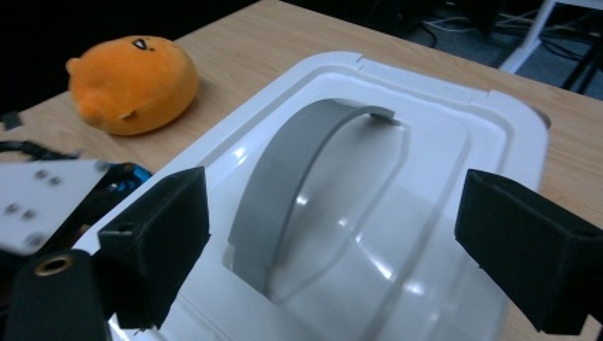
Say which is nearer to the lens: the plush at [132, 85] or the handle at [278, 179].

The handle, by the look of it.

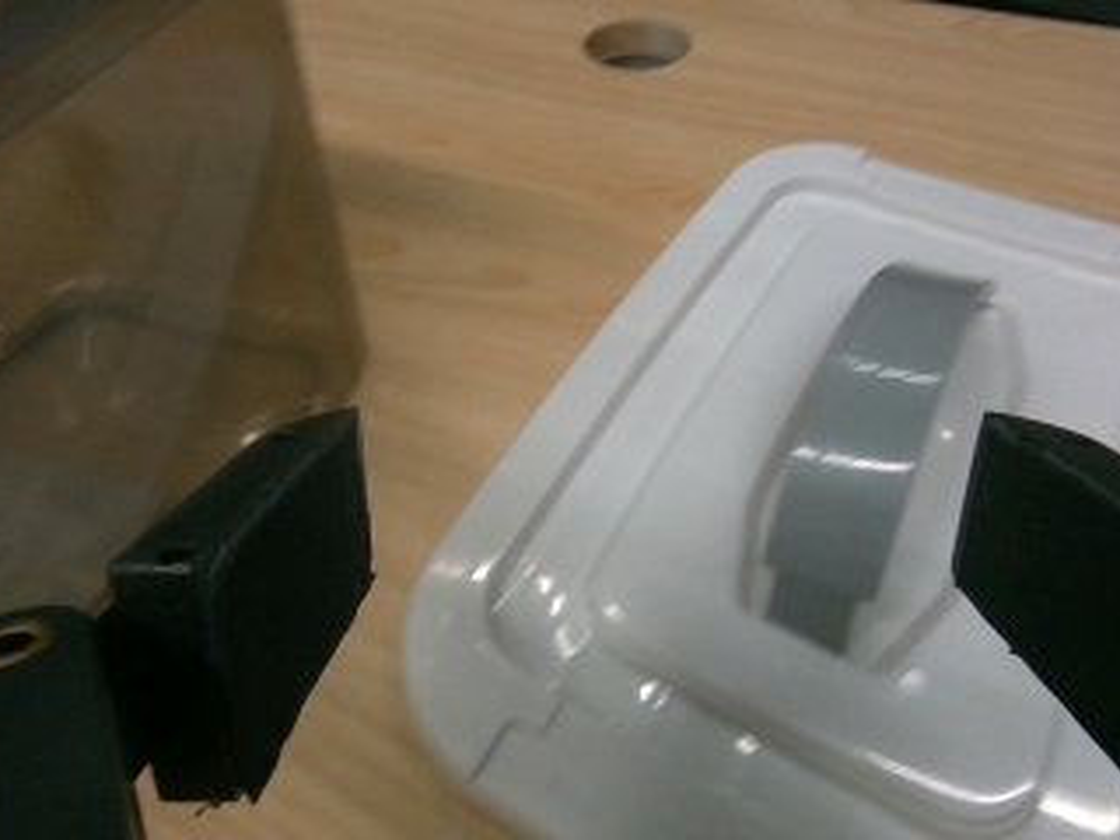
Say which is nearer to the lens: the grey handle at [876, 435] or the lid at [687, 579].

The grey handle, by the look of it.

